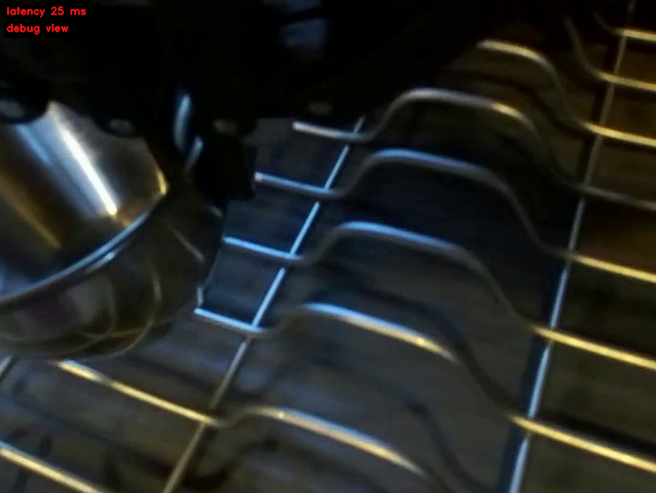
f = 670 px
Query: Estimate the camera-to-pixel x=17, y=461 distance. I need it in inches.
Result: 8.9 in
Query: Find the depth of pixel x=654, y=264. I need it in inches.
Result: 9.0 in
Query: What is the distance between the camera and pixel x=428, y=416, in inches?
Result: 8.4 in
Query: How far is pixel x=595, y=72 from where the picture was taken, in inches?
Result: 10.6 in
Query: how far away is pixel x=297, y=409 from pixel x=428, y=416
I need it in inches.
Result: 1.7 in
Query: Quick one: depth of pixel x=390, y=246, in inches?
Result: 9.9 in
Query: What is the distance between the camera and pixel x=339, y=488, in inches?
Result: 8.1 in
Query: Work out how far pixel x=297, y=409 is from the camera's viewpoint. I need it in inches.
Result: 8.7 in
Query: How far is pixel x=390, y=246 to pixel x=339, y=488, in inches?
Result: 3.5 in
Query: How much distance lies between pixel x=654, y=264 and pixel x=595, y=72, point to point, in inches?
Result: 3.4 in
